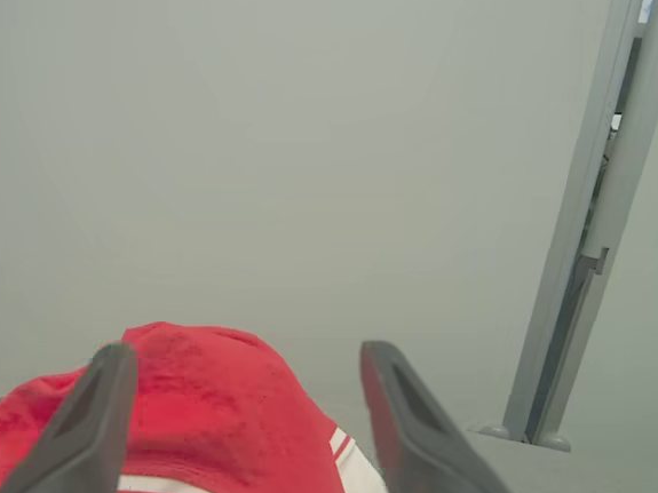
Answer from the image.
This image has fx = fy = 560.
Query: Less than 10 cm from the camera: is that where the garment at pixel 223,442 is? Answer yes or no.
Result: No.
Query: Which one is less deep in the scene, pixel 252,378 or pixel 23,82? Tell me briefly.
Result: Of pixel 23,82 and pixel 252,378, the one nearer the lens is pixel 252,378.
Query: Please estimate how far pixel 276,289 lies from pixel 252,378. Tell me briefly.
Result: The segment joining pixel 276,289 and pixel 252,378 has a length of 48.7 cm.
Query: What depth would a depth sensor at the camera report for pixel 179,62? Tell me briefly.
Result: The depth of pixel 179,62 is 75.1 cm.
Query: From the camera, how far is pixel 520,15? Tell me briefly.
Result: Seen from the camera, pixel 520,15 lies at a depth of 69.4 cm.
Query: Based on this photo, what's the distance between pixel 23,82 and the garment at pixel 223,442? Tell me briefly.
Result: The garment at pixel 223,442 lies at a distance from pixel 23,82 of about 72.6 cm.
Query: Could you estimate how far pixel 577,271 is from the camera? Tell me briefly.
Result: From the lens, pixel 577,271 is about 73.8 cm away.
